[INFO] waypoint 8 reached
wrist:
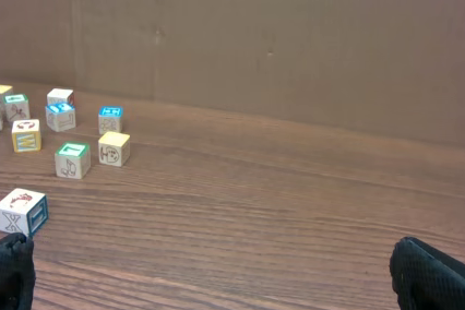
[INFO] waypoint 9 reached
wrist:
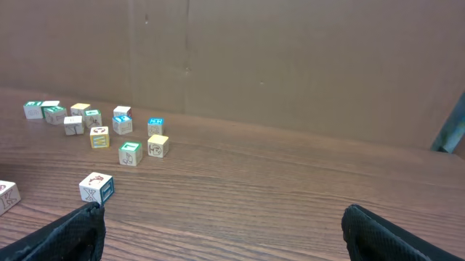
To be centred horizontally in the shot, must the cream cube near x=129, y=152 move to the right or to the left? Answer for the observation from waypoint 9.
right
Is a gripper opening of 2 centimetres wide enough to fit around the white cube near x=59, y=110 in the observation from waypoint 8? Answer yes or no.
no
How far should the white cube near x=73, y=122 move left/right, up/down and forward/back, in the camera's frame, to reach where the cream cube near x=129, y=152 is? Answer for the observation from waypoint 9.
right: 14.2 centimetres, then down: 5.3 centimetres, then back: 6.8 centimetres
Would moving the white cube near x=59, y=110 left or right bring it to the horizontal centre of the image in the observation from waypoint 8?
right
